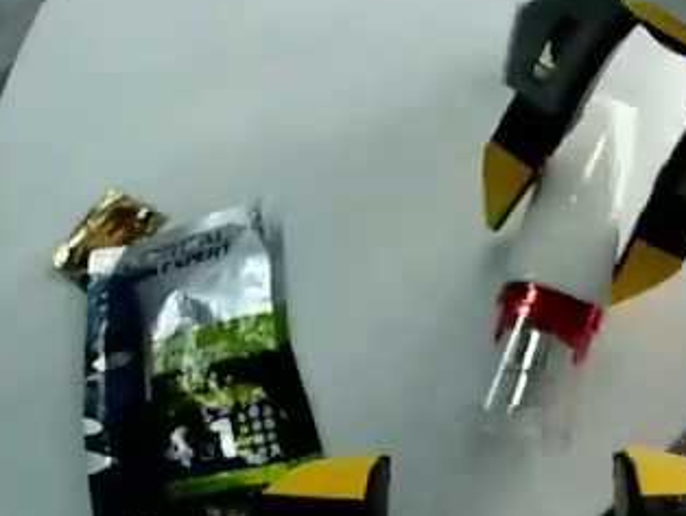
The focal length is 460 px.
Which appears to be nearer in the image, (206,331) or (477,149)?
(206,331)

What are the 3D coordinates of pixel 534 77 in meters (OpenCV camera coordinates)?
(0.060, -0.060, 0.134)

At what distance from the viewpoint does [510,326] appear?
0.471 ft

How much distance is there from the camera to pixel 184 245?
9.06 inches

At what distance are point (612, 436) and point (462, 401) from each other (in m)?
0.059

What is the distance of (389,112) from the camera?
26.0 centimetres

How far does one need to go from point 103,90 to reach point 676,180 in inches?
16.69

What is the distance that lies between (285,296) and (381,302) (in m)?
0.043

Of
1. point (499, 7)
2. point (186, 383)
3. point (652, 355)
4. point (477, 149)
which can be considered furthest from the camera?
point (499, 7)

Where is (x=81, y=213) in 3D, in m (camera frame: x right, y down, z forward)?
(-0.175, -0.027, 0.270)

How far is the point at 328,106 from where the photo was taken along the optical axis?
0.274m

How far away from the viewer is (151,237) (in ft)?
0.788

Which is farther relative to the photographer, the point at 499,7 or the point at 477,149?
the point at 499,7

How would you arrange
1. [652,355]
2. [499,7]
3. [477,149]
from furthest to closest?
[499,7]
[477,149]
[652,355]

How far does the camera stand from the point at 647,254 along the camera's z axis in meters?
0.135

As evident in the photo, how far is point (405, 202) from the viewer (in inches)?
8.67

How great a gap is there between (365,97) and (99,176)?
19.0 cm

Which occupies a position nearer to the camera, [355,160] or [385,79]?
[355,160]

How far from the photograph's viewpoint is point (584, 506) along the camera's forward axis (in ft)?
0.431

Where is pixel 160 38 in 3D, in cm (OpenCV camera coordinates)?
(-19.2, -20.4, 39.4)

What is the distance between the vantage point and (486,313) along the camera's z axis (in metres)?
0.181

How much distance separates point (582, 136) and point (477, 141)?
0.072 metres

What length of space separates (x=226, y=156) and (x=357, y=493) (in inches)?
8.63
